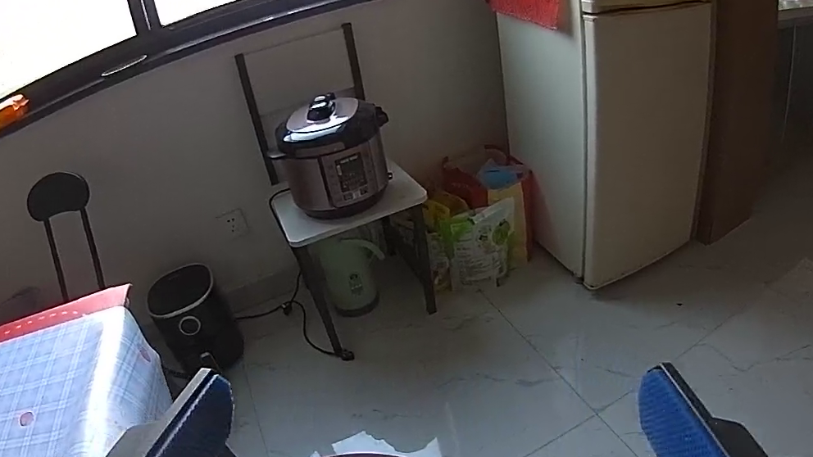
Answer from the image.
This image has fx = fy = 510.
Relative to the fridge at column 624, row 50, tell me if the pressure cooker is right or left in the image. left
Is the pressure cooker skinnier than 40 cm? yes
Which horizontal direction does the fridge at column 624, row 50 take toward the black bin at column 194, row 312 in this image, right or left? left
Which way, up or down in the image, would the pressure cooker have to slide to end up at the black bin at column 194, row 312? down
